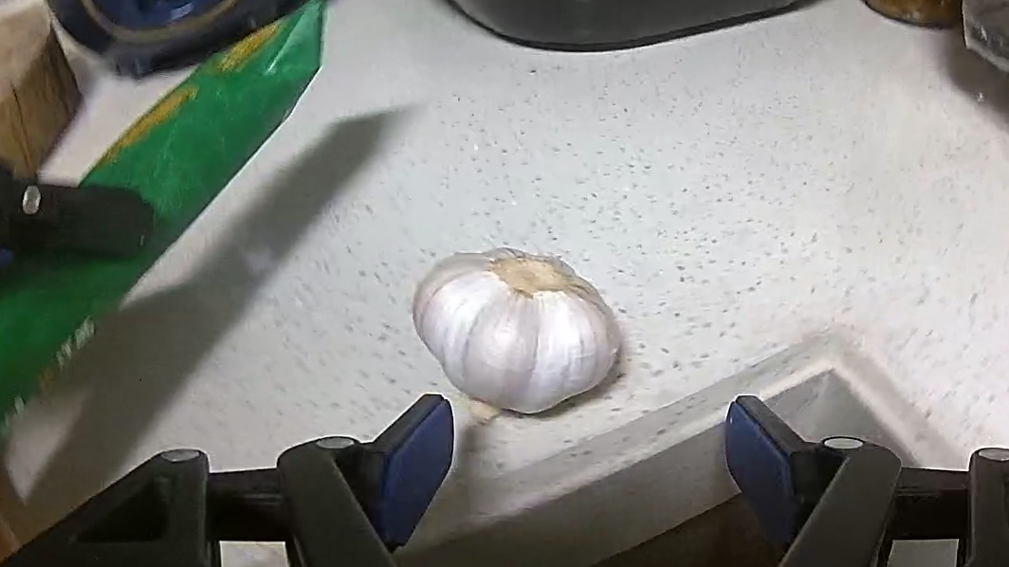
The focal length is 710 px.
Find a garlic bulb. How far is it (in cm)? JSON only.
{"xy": [519, 326], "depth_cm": 17.9}
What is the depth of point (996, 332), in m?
0.20
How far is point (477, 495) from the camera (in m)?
0.17
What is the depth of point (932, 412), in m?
0.18
